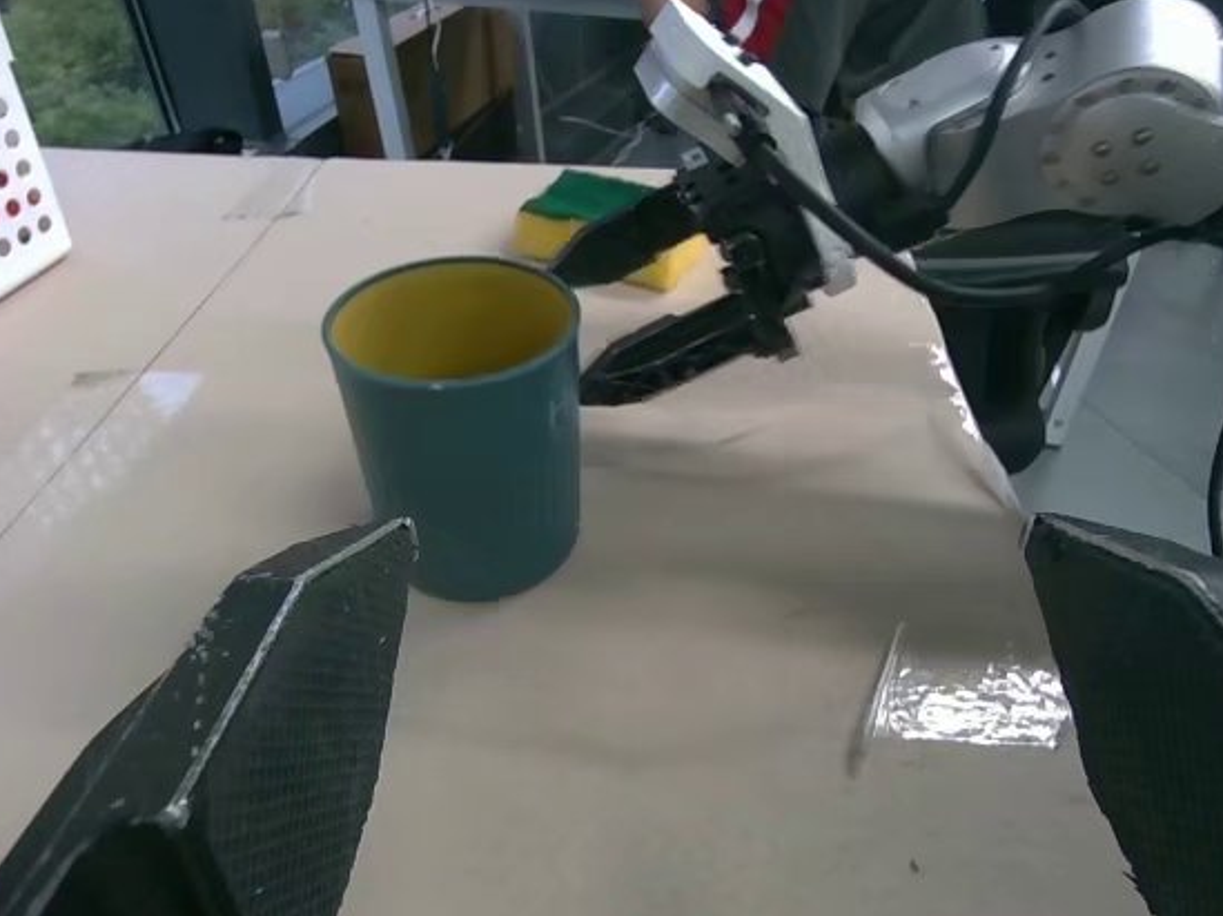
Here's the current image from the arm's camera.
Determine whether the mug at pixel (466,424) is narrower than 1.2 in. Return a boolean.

False

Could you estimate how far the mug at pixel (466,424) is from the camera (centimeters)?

25.9 cm

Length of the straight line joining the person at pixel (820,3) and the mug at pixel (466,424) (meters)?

0.736 m

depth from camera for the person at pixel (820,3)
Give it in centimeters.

81.2 cm

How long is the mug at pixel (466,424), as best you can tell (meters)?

0.115 m

